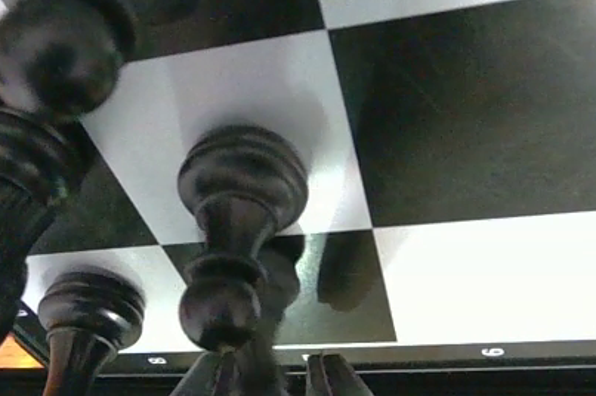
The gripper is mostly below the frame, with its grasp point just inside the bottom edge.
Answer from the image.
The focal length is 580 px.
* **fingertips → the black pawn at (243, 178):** 46 mm.
